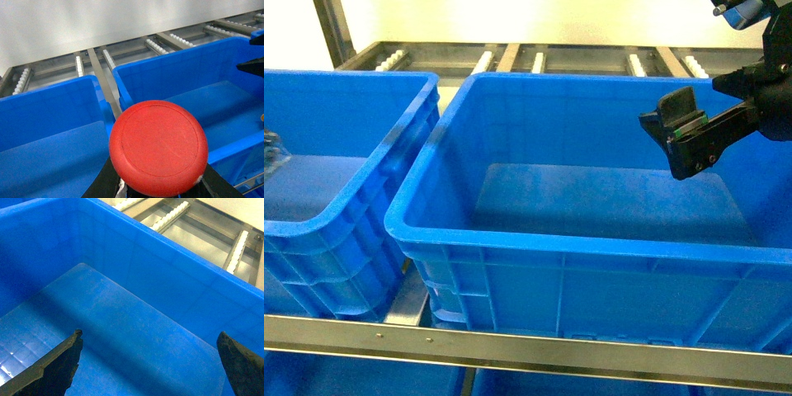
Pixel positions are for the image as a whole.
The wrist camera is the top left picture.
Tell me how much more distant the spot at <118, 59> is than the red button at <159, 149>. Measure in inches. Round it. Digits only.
39
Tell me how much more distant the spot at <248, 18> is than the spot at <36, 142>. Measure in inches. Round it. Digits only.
30
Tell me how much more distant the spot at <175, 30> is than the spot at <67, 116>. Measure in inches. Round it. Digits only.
26
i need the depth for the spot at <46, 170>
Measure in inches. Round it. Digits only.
16
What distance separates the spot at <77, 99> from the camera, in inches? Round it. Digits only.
17
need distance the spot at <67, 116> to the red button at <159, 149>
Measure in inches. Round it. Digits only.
18
